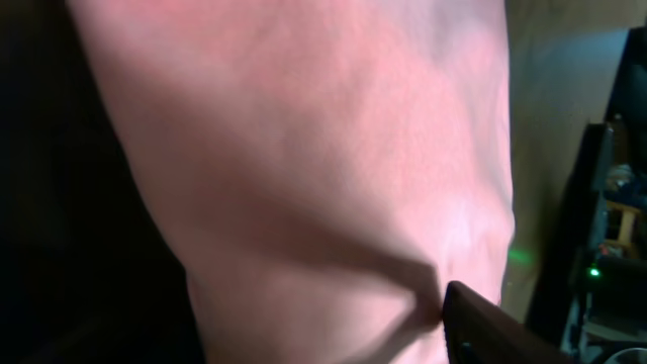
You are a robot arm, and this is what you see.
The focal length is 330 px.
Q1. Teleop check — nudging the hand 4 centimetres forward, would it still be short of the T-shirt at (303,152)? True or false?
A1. False.

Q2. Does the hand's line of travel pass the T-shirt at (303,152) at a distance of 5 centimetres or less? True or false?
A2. True.

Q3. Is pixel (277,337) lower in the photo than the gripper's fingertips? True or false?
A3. True.

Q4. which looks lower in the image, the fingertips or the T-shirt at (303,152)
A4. The fingertips.

